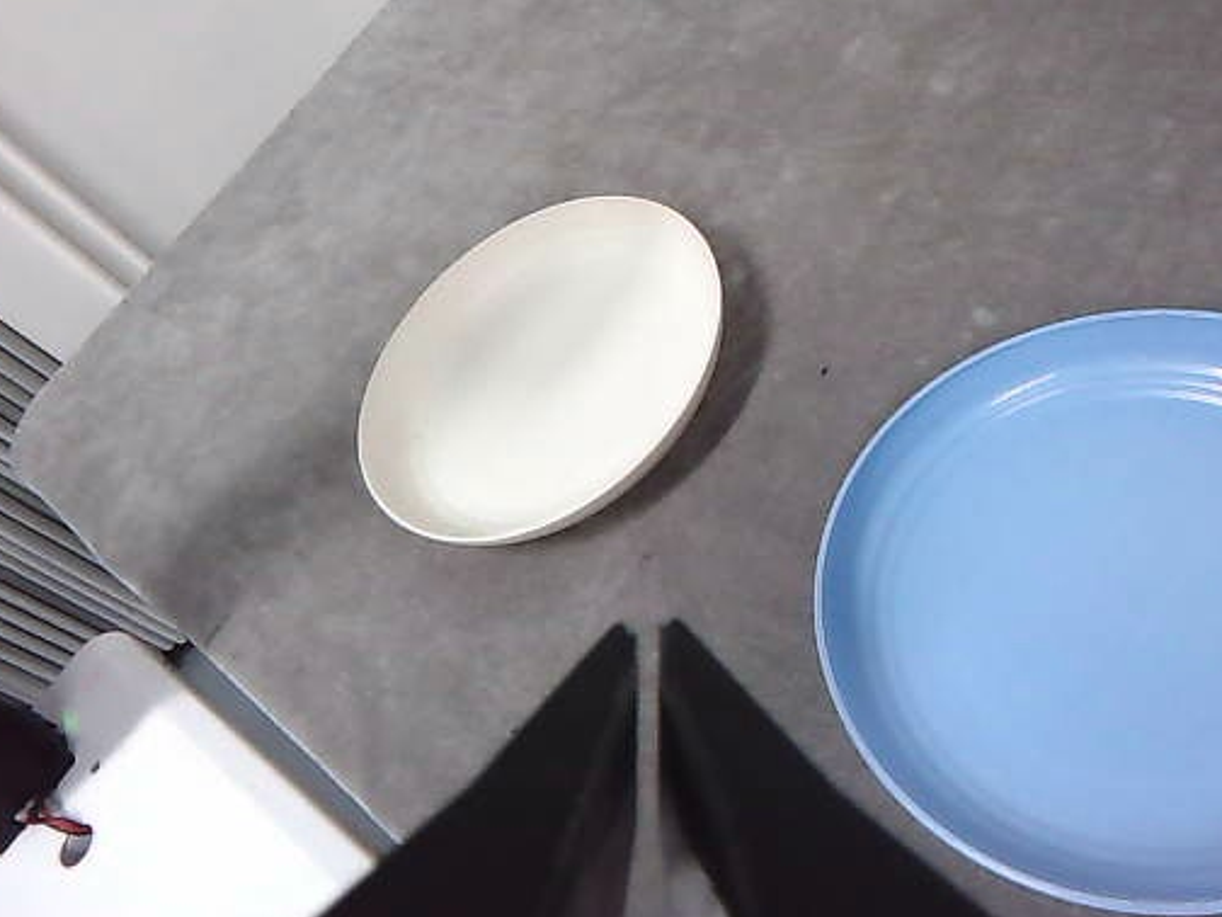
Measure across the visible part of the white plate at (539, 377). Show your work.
Physical size ~ 19.3 cm
Opposite edges: (396, 519), (689, 225)
Size in the image = sqrt((689 - 396)**2 + (519 - 225)**2) = 415 px
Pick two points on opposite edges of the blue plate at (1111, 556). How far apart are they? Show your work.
Physical size ~ 19.6 cm
Opposite edges: (1108, 314), (1108, 908)
Size in the image = 908 - 314 = 594 px
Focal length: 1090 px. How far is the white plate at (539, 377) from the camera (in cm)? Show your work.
Distance = focal length * physical size / size in the image = 1090 * 19.3 / 415 = 50.7 cm
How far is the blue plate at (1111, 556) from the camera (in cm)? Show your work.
Distance = focal length * physical size / size in the image = 1090 * 19.6 / 594 = 36.0 cm
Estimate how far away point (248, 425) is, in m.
0.634
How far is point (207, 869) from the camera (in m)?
0.469
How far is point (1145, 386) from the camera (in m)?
0.385
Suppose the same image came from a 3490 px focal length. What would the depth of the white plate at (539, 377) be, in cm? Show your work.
Distance = focal length * physical size / size in the image = 3490 * 19.3 / 415 = 162.3 cm
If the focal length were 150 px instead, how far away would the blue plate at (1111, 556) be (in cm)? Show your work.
Distance = focal length * physical size / size in the image = 150 * 19.6 / 594 = 4.9 cm
